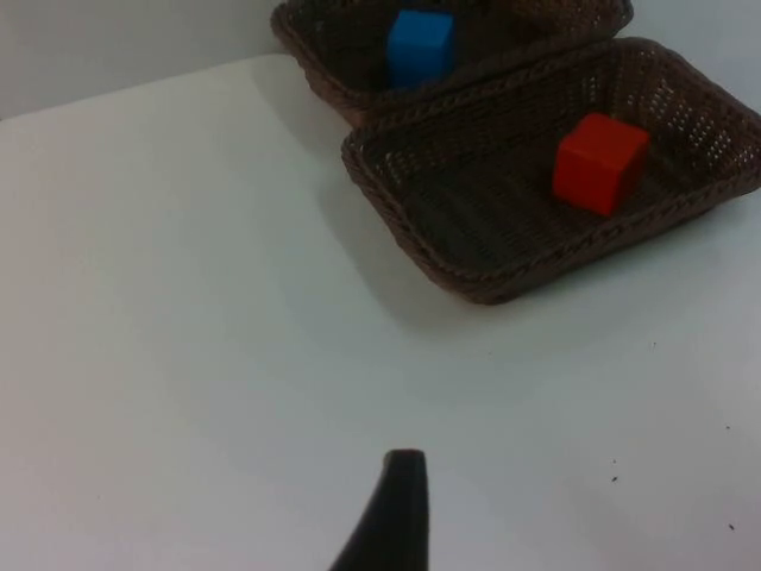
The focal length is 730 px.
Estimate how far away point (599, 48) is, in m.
0.614
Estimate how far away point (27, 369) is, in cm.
50.2
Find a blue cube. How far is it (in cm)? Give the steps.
Position in the image: (419, 48)
Opposite edges: (386, 48), (452, 50)
Size in pixels = √((452 − 386)² + (50 − 48)²) = 66 px
Actual size ≈ 5.7 cm
Depth = focal length × actual size ÷ size in pixels = 730 × 5.7 ÷ 66 = 63.0 cm
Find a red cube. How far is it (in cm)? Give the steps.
Position in the image: (601, 157)
Opposite edges: (583, 207), (616, 120)
Size in pixels = √((616 − 583)² + (207 − 120)²) = 93 px
Actual size ≈ 6.8 cm
Depth = focal length × actual size ÷ size in pixels = 730 × 6.8 ÷ 93 = 53.4 cm
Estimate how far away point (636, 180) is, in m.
0.569
